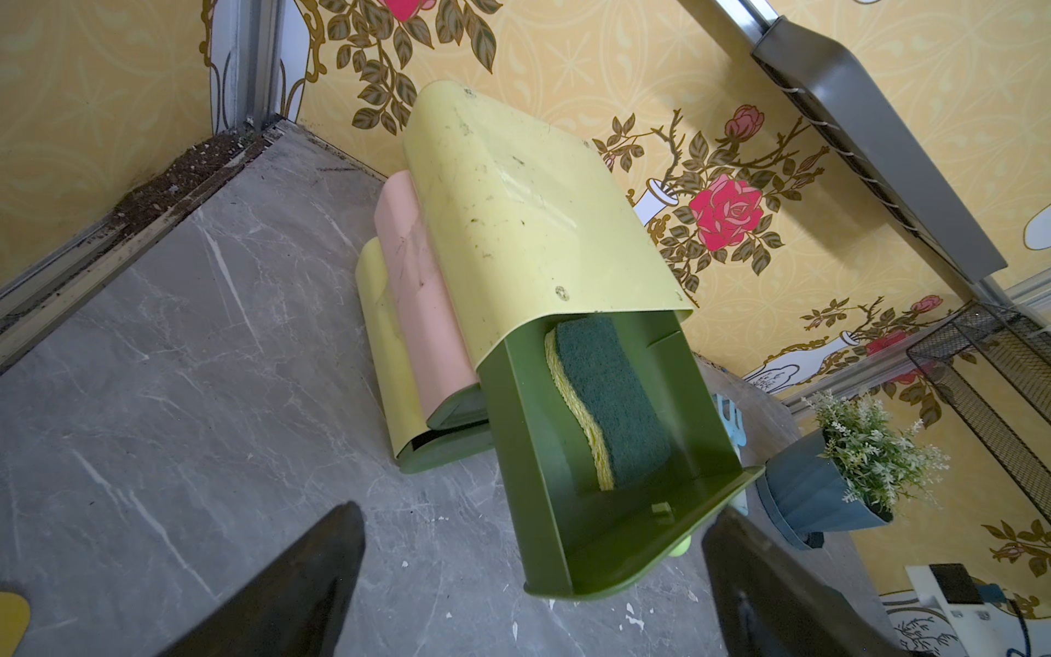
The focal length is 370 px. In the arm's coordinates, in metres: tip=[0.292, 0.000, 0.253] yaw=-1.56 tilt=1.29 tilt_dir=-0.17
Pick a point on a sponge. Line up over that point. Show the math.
Sponge: pixel (596, 379)
Where the gripper would land: (332, 631)
Offset right in the image ≈ 0.101 m
Offset up in the image ≈ 0.122 m
Image right, in the arm's axes = (cos(yaw), sin(yaw)) = (cos(-1.56), sin(-1.56)) = (0.011, -1.000)
Image up, in the arm's axes = (-sin(yaw), cos(yaw)) = (1.000, 0.011)
Move = offset right · image right + offset up · image up = 0.101 · (0.011, -1.000) + 0.122 · (1.000, 0.011) = (0.123, -0.100) m
New position = tip + move = (0.292, 0.000) + (0.123, -0.100) = (0.415, -0.100) m
Length of the move = √(0.123² + (-0.100)²) = 0.159 m
Lined up to begin with (within 0.02 m)? 0.159 ≥ 0.02, so no
